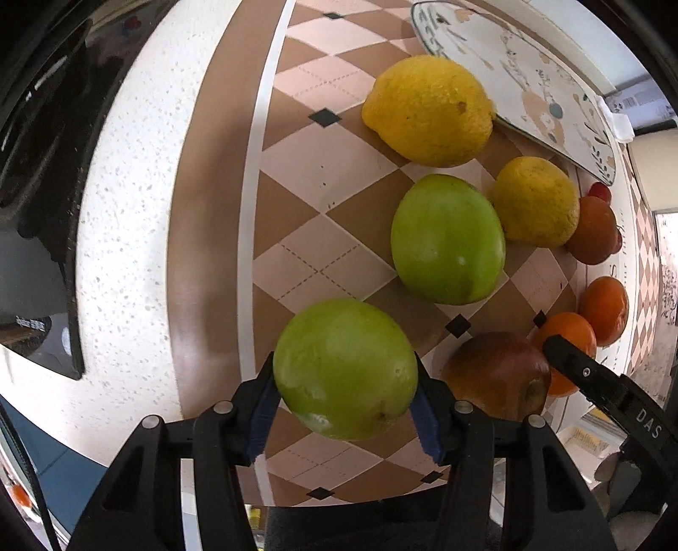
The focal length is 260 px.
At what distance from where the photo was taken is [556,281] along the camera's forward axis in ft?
0.515

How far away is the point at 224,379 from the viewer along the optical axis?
129mm

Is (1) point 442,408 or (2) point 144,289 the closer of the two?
(1) point 442,408

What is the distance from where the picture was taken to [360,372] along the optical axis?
78mm

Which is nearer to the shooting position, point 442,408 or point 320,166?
point 442,408

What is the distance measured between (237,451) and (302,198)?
0.117 m

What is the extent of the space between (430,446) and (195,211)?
0.152m

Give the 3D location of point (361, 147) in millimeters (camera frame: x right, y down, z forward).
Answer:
(12, -79, 131)

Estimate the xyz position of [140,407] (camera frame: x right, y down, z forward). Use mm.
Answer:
(-136, 81, 122)

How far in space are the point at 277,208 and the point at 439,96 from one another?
9.5 cm

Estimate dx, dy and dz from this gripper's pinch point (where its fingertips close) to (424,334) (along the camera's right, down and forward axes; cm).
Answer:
(4.9, -0.8, 1.3)

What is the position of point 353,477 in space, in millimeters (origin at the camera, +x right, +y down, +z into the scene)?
(8, 128, 141)

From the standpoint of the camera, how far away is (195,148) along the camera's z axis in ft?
0.388

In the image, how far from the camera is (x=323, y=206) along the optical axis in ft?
0.429

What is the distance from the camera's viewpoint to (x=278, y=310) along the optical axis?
0.431ft

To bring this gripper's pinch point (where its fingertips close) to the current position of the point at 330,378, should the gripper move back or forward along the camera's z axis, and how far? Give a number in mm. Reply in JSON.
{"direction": "back", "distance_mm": 54}

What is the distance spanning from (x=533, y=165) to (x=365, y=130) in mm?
97

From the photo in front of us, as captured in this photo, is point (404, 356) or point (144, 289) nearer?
point (404, 356)

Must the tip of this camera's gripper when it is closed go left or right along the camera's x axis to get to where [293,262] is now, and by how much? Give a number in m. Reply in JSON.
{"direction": "left", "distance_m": 0.024}

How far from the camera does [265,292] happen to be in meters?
0.130

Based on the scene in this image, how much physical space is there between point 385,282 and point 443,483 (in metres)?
0.177

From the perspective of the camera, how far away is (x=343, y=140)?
129 mm

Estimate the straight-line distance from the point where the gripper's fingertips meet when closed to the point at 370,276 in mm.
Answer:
44

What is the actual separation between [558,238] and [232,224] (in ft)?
0.575

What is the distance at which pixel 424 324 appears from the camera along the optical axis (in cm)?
14.3
